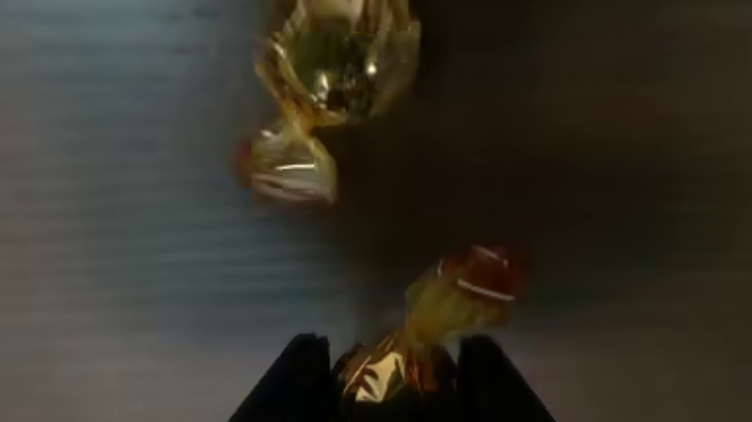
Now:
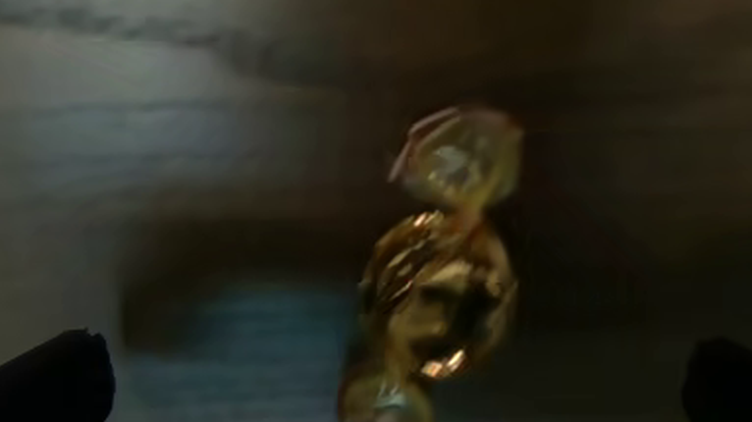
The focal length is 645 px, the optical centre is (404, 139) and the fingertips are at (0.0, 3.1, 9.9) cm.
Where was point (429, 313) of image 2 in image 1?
[324, 51]
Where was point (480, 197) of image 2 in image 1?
out of view
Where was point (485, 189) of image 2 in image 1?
out of view
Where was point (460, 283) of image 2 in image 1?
[355, 12]
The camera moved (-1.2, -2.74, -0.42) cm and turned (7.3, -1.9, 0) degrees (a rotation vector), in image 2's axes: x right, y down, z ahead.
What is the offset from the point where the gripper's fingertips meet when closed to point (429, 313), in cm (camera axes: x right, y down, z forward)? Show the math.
Match in image 1: (324, 51)
Lens distortion: small
Without the rotation = (324, 51) rotated by (-7.3, 1.9, 0) degrees = (346, 134)
Disparity in y = 134 - 313 = -179 px
Pixels from centre = 134 - 139 = -5 px
Depth = (focal length × move down - pixels from centre × move ahead) / disparity = (645 × (-2.74) - (-5) × (-0.42)) / (-179) = (-1767.3 - 2.1) / (-179) = -1769.4 / (-179) = 9.9 cm
Right of the camera = (x - centre x) × depth / focal length = (429 - 404) × 9.9 / 645 = 0.4 cm
Down from the camera = (y - centre y) × depth / focal length = (313 - 139) × 9.9 / 645 = 2.7 cm
From the fingertips = (right, down, depth) - fingertips = (0.4, 2.7, 9.9) - (0.0, 3.1, 9.9) = (0.4, -0.4, 0.0) cm
Is that point where the fingertips would close? yes
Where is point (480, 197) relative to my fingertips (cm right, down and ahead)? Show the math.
Match in image 1: out of view, so can't triangulate
Depth ≈ 9.8 cm
Right of the camera = (x - centre x) × depth / focal length = (480 - 404) × 9.8 / 645 = 1.2 cm
Down from the camera = (y - centre y) × depth / focal length = (197 - 139) × 9.8 / 645 = 0.9 cm
From the fingertips = (right, down, depth) - fingertips = (1.2, 0.9, 9.8) - (0.0, 3.1, 9.9) = (1.2, -2.2, -0.1) cm
Is that point where the fingertips would close? no
